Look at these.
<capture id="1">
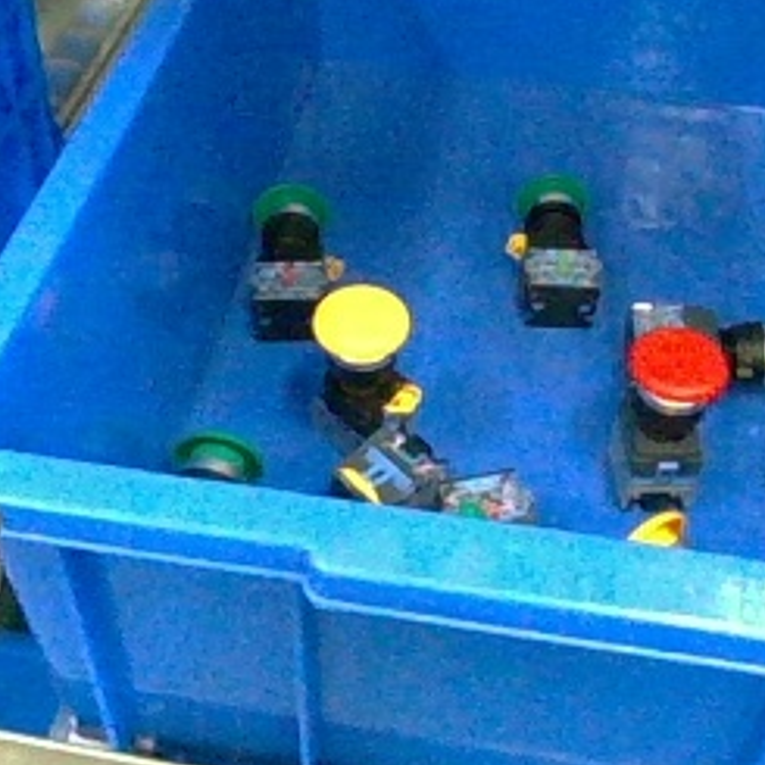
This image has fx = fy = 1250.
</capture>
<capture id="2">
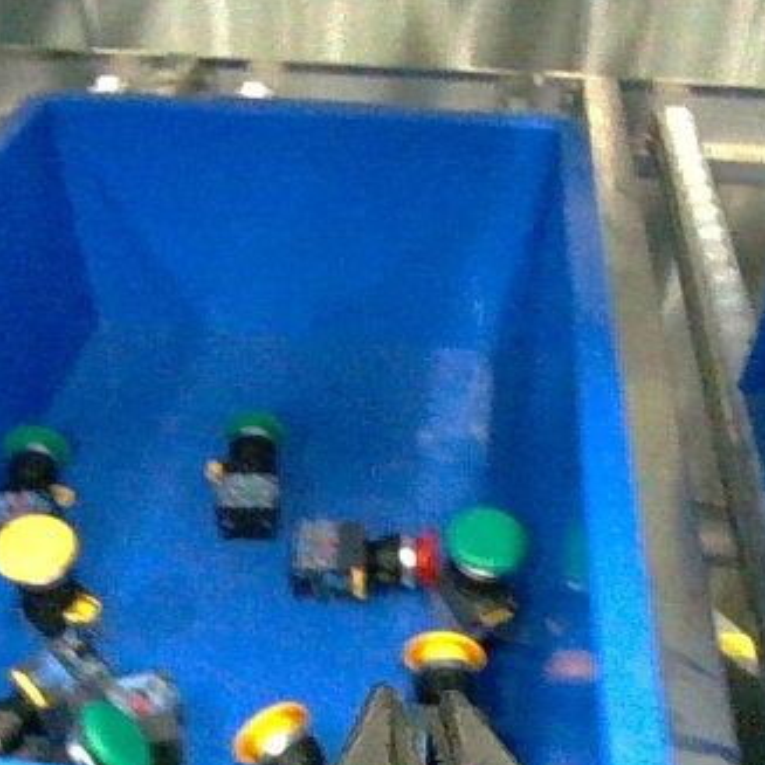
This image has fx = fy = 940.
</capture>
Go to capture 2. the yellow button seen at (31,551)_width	4.2 centimeters
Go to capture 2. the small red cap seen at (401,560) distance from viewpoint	49.1 centimeters
